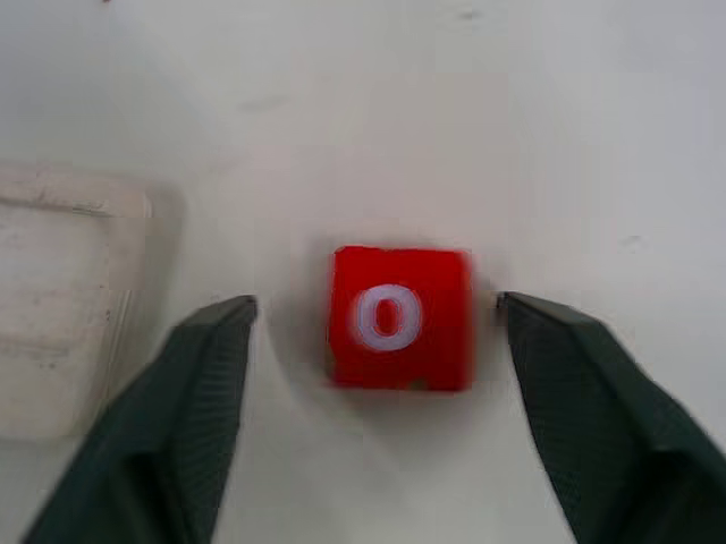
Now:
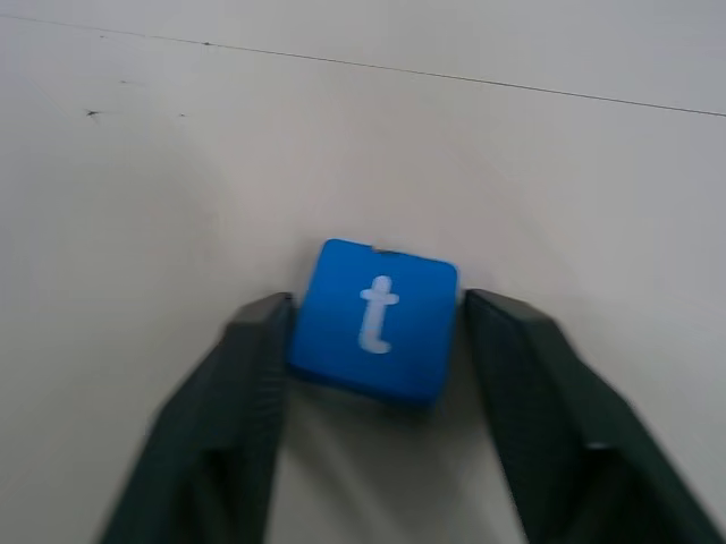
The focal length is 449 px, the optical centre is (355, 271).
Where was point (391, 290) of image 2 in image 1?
moved
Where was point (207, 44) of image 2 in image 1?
out of view
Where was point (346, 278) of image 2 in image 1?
moved
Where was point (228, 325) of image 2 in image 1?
on the gripper
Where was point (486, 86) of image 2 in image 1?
out of view
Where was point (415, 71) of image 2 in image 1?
out of view
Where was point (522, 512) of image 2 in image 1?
on the gripper
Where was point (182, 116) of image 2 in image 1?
out of view
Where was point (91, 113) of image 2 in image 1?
out of view
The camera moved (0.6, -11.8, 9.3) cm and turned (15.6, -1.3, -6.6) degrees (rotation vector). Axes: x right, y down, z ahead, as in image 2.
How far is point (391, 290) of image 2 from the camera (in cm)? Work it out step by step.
In image 1: it moved, so can't triangulate
Depth by eye: about 9.7 cm
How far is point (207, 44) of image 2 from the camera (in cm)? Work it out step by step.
In image 1: out of view, so can't triangulate
Depth by eye: about 16.3 cm
